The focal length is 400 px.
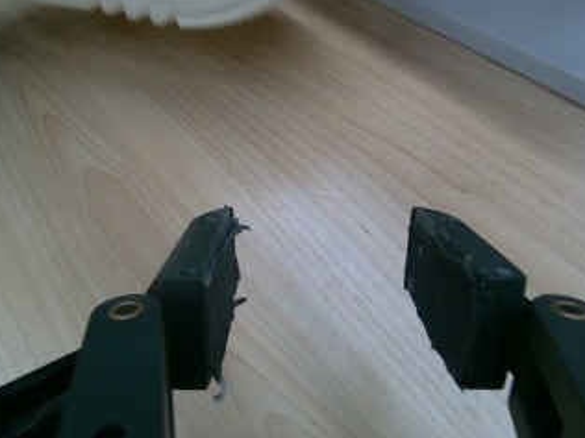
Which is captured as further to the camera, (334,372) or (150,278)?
(150,278)

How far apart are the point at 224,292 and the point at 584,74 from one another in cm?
21.2

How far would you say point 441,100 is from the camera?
8.47 inches

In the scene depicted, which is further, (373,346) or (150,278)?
(150,278)

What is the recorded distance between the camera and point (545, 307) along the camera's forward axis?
68 millimetres

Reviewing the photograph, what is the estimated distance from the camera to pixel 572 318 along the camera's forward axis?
6.6cm

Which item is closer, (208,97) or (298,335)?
(298,335)

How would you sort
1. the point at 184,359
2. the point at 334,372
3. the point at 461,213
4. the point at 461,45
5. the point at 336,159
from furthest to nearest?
the point at 461,45, the point at 336,159, the point at 461,213, the point at 334,372, the point at 184,359

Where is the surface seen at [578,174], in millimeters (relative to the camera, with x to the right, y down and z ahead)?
(132, -20, 185)

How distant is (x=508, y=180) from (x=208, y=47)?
0.635ft

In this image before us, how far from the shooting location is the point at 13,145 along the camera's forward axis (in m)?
0.232

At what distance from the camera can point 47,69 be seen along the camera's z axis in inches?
10.42

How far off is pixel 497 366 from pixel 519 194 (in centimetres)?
13.1

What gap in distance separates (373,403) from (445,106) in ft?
0.501

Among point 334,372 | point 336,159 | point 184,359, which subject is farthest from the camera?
point 336,159

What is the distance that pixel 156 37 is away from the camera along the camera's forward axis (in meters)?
0.269

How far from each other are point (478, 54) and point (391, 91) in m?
0.057

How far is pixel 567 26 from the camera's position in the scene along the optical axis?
0.709ft

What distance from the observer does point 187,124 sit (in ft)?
0.741

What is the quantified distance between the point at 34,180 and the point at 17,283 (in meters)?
0.061

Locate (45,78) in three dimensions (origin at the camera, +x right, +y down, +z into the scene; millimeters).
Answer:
(-162, -92, 260)

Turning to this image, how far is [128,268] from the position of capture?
0.185m

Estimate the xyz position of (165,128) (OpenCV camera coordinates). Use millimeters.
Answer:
(-72, -51, 226)
